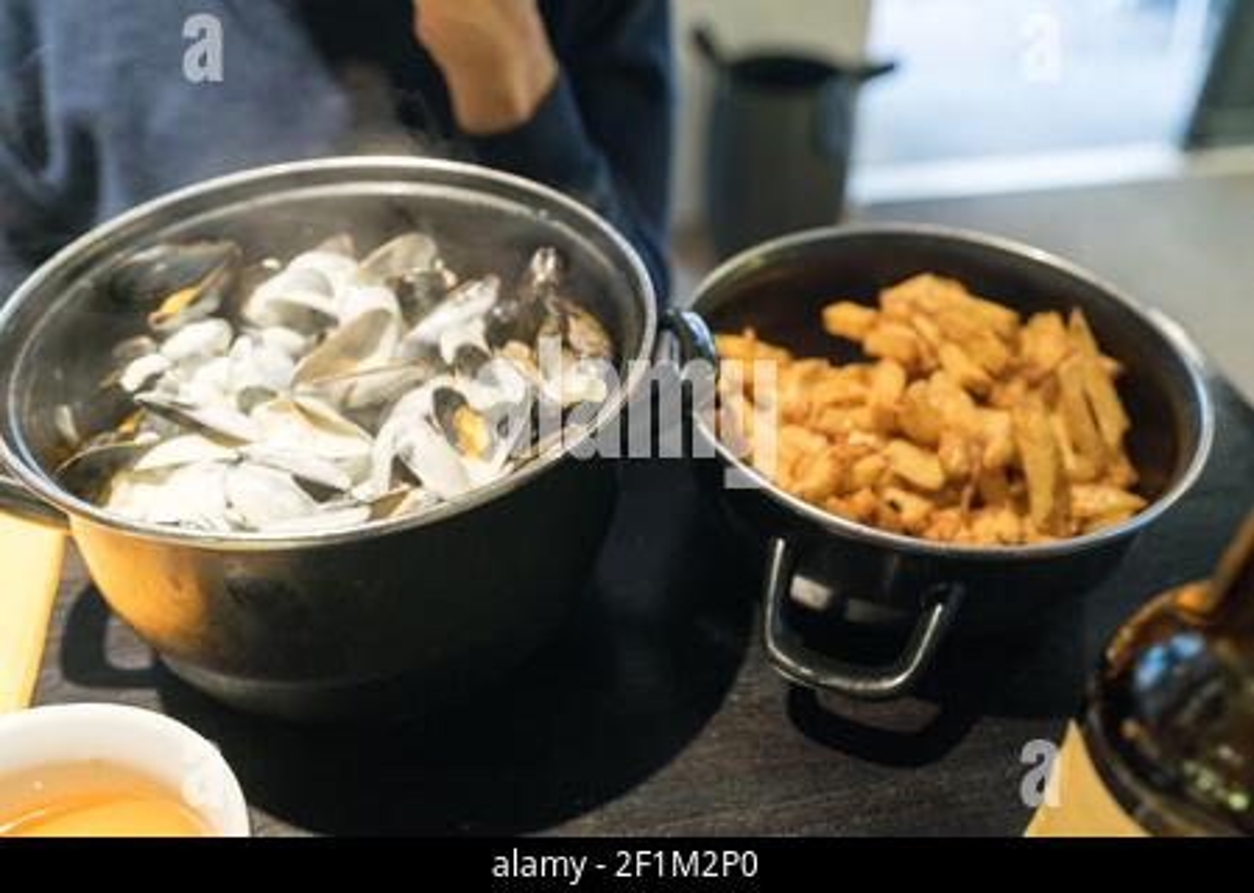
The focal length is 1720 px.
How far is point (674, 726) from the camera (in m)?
0.569
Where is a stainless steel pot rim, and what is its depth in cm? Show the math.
Location: (1037, 258)
Edge pixels: (691, 308), (1205, 459)
Size in the image = √((1205 − 691)² + (459 − 308)²) = 536 px
Actual size ≈ 19.5 cm
Distance = focal length × actual size ÷ size in the image = 1720 × 19.5 ÷ 536 = 62.6 cm
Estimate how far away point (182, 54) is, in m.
0.719
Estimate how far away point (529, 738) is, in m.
0.566
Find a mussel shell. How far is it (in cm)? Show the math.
Location: (171, 272)
Edge pixels: (110, 288), (241, 252)
Size in the image = √((241 − 110)² + (288 − 252)²) = 136 px
Actual size ≈ 4.7 cm
Distance = focal length × actual size ÷ size in the image = 1720 × 4.7 ÷ 136 = 59.4 cm
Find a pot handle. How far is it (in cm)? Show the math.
Location: (842, 671)
Edge pixels: (763, 620), (934, 657)
Size in the image = √((934 − 763)² + (657 − 620)²) = 175 px
Actual size ≈ 5.4 cm
Distance = focal length × actual size ÷ size in the image = 1720 × 5.4 ÷ 175 = 53.1 cm
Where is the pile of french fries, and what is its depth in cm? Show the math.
Location: (942, 417)
Edge pixels: (719, 389), (1121, 445)
Size in the image = √((1121 − 719)² + (445 − 389)²) = 406 px
Actual size ≈ 14.3 cm
Distance = focal length × actual size ÷ size in the image = 1720 × 14.3 ÷ 406 = 60.6 cm
